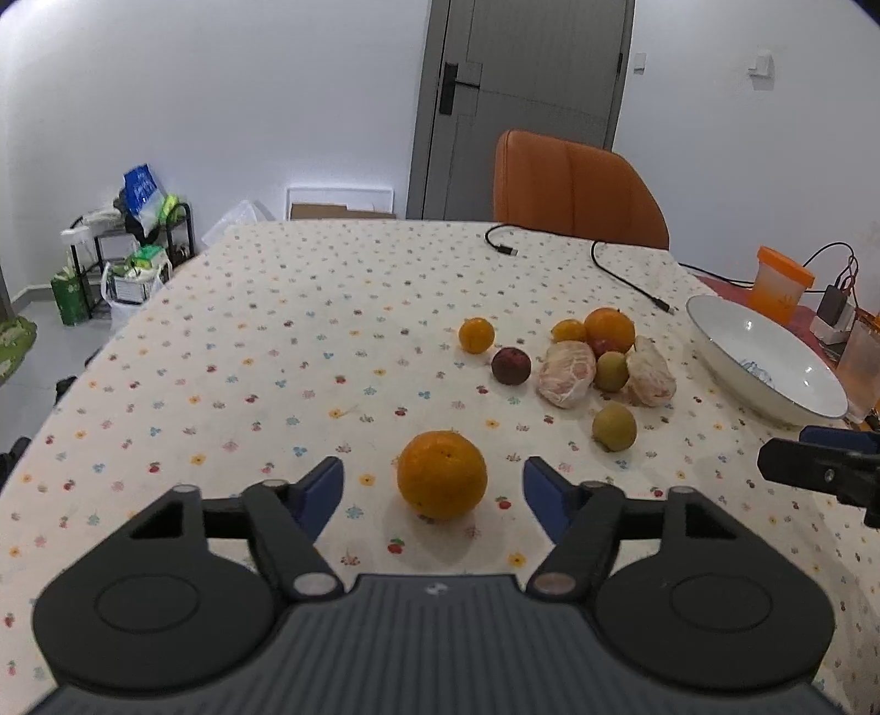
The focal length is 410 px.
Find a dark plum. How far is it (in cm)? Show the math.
Location: (511, 365)
Opposite edges: (490, 366), (531, 366)
Size in the image = 531 − 490 = 41 px
True size ≈ 2.6 cm
Distance from the camera = focal length × true size / size in the image = 410 × 2.6 / 41 = 26.0 cm
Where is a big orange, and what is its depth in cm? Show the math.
Location: (440, 476)
Opposite edges: (408, 442), (474, 508)
Size in the image = √((474 − 408)² + (508 − 442)²) = 93 px
True size ≈ 4.0 cm
Distance from the camera = focal length × true size / size in the image = 410 × 4.0 / 93 = 17.6 cm
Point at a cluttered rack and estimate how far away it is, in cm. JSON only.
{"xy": [131, 258], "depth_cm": 129.5}
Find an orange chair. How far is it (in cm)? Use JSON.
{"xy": [571, 186], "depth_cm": 72.7}
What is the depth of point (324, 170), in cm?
153.4
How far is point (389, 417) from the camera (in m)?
0.229
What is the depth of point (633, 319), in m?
0.373
